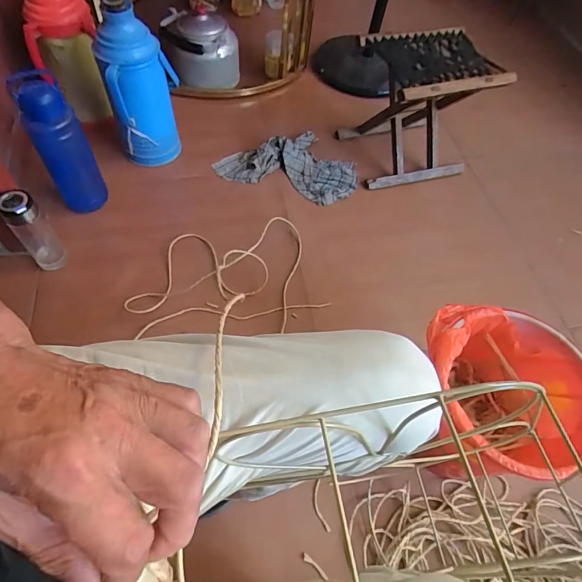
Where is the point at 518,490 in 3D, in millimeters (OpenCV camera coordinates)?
(415, 364, 720)

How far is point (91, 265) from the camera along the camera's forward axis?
3.150ft

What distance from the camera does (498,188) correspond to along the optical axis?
3.778 ft

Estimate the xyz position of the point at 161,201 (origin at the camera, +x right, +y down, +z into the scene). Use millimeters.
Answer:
(-339, -236, 1035)

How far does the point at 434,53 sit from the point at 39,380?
4.053 feet

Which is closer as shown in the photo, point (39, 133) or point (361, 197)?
point (39, 133)

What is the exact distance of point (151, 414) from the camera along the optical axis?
8.02 inches

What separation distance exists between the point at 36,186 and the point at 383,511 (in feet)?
3.678

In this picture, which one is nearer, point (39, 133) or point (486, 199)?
point (39, 133)

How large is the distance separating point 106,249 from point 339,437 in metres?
0.861

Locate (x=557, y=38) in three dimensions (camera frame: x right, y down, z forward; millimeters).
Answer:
(970, -918, 1434)

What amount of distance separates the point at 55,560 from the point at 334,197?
1.003 m

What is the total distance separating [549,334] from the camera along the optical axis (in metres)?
0.612

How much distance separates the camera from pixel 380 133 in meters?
1.229

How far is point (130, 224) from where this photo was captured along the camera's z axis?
1004 millimetres

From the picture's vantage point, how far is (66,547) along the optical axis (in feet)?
0.609

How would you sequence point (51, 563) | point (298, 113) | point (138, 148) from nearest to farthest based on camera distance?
point (51, 563)
point (138, 148)
point (298, 113)

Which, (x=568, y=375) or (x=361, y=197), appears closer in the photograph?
(x=568, y=375)

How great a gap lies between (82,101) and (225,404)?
107.3cm

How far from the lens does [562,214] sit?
3.641 feet

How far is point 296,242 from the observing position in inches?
38.55

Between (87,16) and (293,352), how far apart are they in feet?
3.376

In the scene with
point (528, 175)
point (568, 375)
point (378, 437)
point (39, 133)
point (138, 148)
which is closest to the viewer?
point (378, 437)
